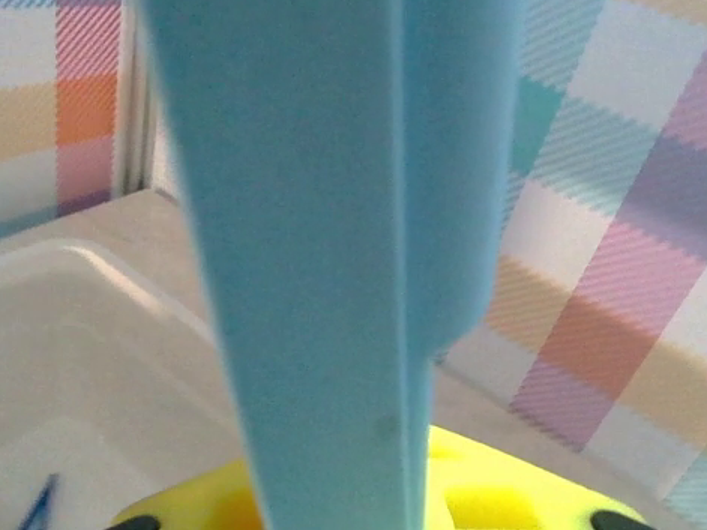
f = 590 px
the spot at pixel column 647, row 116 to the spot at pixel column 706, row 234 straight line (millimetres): 115
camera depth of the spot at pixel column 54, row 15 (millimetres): 648
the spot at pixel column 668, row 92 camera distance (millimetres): 475
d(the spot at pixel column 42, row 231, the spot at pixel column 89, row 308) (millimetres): 313
